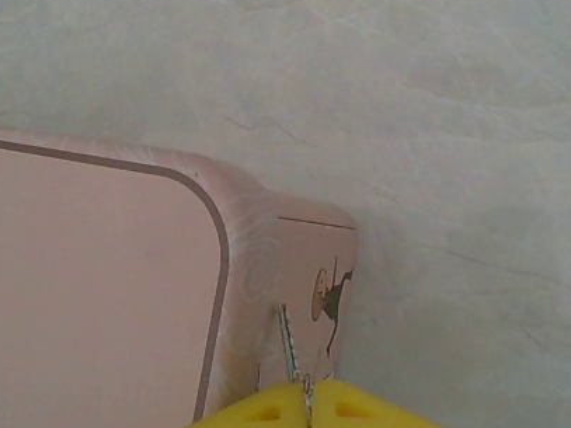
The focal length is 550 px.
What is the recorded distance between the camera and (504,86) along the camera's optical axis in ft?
0.498

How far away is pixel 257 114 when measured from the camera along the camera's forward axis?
0.583ft

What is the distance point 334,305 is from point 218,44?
0.312ft

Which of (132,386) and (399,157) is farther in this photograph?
(399,157)

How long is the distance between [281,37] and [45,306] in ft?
0.370

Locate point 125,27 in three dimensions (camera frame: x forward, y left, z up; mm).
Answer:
(198, 57, 67)

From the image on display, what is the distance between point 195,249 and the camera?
0.093m

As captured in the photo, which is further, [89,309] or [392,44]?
[392,44]

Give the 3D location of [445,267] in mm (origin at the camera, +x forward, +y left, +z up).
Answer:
(155, -45, -15)

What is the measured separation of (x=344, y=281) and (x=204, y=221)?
74 millimetres

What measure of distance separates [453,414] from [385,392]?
0.020 meters

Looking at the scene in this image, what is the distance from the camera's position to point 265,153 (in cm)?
17.6

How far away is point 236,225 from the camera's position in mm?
93

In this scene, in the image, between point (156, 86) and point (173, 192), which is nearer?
point (173, 192)

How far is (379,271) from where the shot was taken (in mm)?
161

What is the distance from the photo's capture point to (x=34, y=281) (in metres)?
0.105

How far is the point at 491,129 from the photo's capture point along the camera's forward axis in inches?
6.00
